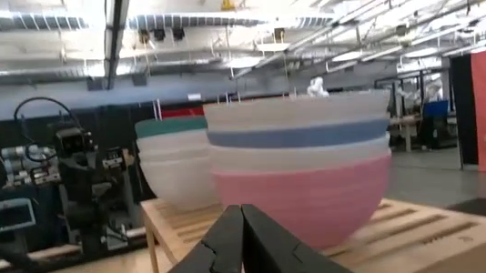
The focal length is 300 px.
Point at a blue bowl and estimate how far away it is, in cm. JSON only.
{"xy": [299, 136], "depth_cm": 19.2}
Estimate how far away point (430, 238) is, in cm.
23.0
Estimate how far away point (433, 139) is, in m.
5.601
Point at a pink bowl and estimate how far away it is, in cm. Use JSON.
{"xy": [304, 205], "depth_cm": 20.5}
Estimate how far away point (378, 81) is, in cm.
553.4
